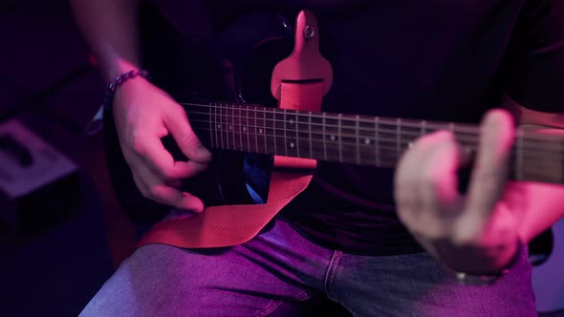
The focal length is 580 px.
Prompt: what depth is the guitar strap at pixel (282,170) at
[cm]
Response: About 59.7 centimeters from the camera.

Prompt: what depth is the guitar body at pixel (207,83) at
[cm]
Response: It's about 66.0 centimeters away.

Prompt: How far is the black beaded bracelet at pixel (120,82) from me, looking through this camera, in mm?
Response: The black beaded bracelet at pixel (120,82) sits about 678 millimeters away.

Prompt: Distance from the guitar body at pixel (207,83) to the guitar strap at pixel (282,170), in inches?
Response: They're about 5.7 inches apart.

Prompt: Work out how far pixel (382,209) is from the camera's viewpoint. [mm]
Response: I'd say 622 millimeters.

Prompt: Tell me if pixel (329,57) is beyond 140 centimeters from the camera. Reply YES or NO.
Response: NO

